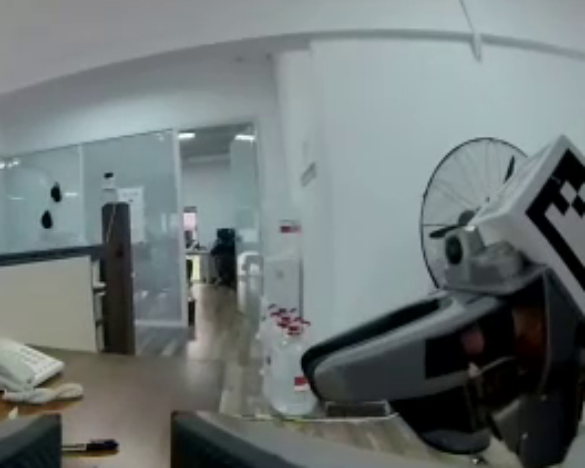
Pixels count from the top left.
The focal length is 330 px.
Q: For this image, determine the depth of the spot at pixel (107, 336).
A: around 1.69 meters
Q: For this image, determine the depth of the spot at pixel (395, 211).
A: around 2.01 meters
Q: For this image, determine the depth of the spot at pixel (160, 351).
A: around 2.98 meters
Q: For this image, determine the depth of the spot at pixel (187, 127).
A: around 3.74 meters
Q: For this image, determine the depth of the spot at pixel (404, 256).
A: around 2.00 meters
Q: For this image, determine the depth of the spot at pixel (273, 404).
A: around 2.08 meters
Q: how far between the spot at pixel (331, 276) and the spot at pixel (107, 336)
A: around 1.36 meters
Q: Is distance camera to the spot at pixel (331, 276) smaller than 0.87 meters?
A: no
